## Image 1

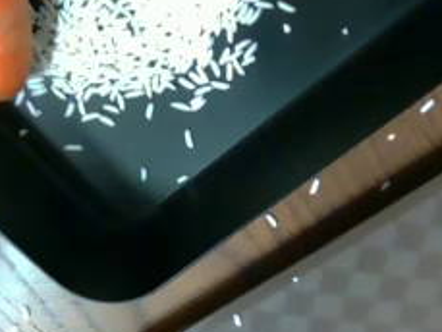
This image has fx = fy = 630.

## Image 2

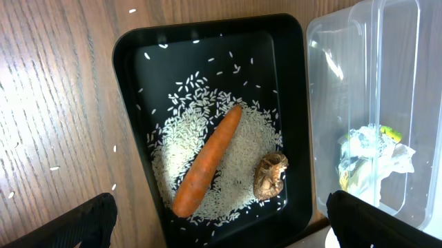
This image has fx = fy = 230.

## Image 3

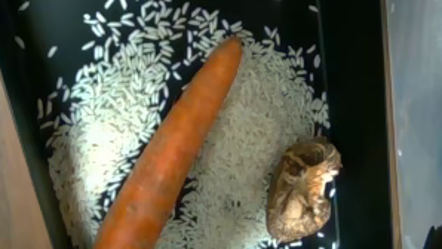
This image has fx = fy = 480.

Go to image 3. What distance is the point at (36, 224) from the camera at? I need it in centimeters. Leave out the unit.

24.4

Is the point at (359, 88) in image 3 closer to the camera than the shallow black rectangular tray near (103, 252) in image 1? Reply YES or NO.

NO

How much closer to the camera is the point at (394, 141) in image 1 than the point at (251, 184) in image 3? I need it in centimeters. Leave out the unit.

5.3

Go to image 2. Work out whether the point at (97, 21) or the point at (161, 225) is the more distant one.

point at (161, 225)

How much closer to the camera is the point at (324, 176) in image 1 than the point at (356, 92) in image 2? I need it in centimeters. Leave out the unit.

9.1

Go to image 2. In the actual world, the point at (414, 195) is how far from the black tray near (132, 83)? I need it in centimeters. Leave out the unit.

40.9

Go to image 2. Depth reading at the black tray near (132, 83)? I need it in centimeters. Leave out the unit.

21.1

